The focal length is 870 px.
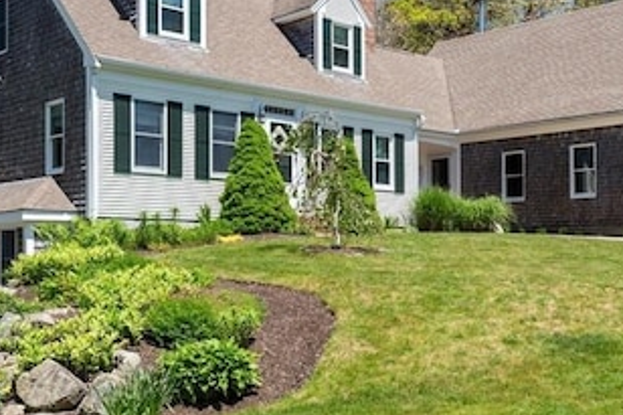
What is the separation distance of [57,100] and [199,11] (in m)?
3.83

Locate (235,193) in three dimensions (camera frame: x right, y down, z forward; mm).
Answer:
(-1647, -312, 18960)

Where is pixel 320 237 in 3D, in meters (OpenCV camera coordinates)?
(0.19, 0.63, 18.00)

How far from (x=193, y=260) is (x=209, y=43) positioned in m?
7.40

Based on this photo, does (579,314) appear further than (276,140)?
No

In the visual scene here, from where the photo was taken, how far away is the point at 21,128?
64.8 feet

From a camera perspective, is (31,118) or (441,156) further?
(441,156)

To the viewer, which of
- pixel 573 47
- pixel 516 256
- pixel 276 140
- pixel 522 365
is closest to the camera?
pixel 522 365

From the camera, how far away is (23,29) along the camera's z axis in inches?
778

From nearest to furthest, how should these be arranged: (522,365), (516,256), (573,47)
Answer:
(522,365)
(516,256)
(573,47)

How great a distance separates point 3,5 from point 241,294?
12.7 metres

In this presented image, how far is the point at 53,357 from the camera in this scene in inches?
350

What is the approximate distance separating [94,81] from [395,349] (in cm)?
1046

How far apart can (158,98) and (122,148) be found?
141 cm

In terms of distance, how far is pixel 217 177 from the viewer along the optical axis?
19577 millimetres

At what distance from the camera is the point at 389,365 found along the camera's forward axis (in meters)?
9.08

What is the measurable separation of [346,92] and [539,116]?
5893mm

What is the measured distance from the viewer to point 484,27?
4098 cm

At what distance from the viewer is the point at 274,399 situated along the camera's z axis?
8527 millimetres

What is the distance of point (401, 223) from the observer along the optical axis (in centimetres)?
2322

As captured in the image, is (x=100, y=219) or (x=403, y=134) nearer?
(x=100, y=219)

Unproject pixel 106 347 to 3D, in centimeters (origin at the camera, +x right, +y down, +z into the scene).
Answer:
(-212, 144, 905)

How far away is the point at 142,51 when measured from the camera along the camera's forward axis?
60.5 ft
